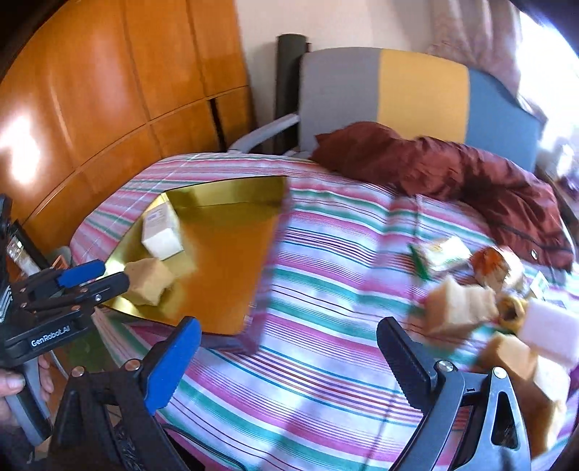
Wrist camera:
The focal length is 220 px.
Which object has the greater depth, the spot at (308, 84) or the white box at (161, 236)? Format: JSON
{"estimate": "spot at (308, 84)"}
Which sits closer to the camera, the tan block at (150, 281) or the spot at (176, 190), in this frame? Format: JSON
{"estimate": "tan block at (150, 281)"}
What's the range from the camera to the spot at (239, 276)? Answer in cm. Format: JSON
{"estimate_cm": 28.8}
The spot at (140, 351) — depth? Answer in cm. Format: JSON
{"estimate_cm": 22.0}
